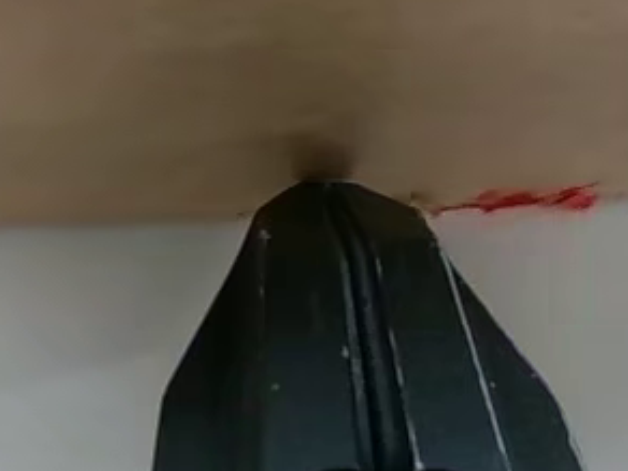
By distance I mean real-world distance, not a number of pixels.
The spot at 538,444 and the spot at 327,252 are 0.9 inches apart.
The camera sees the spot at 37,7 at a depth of 2.3 inches.
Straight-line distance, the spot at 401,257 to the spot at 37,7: 1.4 inches.
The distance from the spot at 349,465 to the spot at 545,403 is 0.7 inches.
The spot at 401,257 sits 2.9 inches from the camera.
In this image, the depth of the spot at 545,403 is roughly 2.6 inches.
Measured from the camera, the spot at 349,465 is 2.3 inches away.
